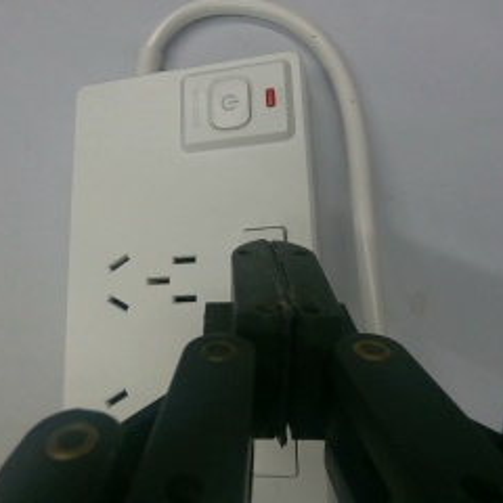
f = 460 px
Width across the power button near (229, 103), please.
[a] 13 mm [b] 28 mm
a
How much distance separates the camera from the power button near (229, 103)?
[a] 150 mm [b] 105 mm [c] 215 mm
a
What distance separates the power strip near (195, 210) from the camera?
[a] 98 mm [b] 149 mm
b
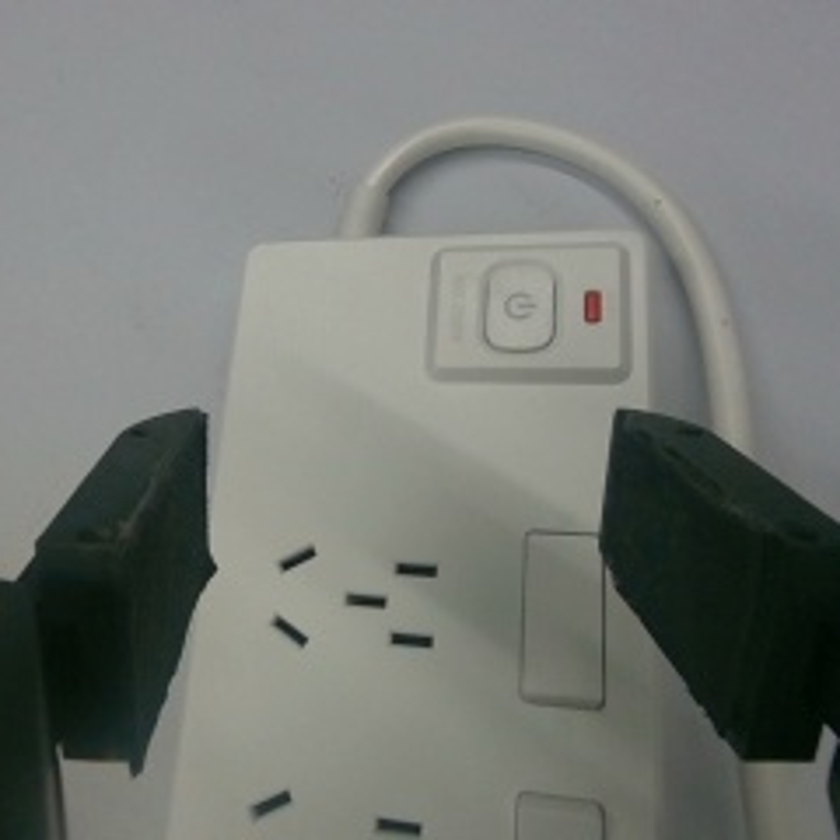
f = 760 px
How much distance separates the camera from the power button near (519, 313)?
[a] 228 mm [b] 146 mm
b
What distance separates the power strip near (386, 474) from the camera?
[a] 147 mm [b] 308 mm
a
